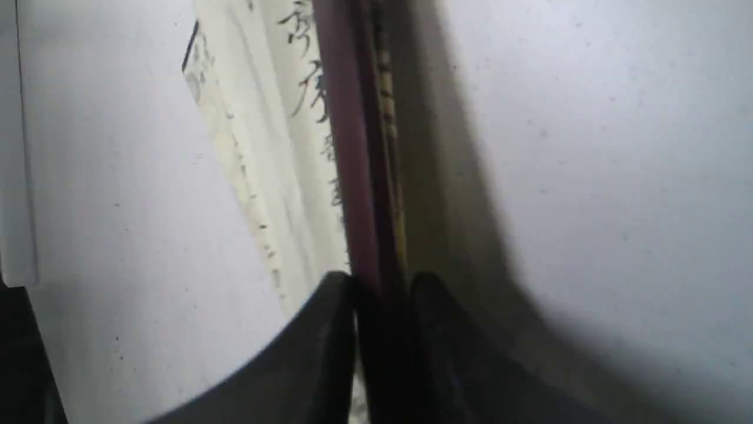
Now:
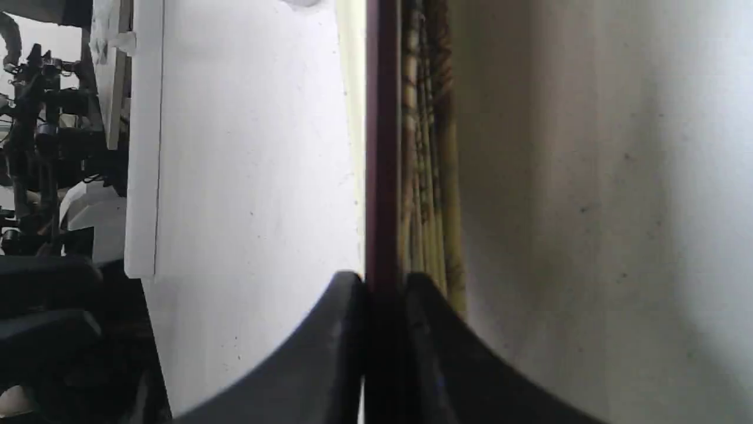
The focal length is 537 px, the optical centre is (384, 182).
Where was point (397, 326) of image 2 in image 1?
on the gripper
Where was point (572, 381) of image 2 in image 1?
hidden
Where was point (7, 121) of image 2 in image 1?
out of view
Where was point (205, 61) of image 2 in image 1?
[56, 45]
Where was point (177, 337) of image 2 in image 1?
[66, 345]
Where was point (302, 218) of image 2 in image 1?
[160, 203]
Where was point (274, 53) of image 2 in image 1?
[115, 29]
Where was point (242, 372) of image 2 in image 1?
[126, 372]
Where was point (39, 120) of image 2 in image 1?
out of view
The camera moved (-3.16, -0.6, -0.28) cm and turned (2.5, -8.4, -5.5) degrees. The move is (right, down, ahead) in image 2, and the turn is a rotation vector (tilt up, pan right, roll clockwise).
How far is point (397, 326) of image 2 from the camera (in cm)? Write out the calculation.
In image 1: it moves with the camera, so can't triangulate
Depth by eye ≈ 10.3 cm
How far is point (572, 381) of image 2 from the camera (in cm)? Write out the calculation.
In image 1: hidden, so can't triangulate
Depth by eye ≈ 14.5 cm
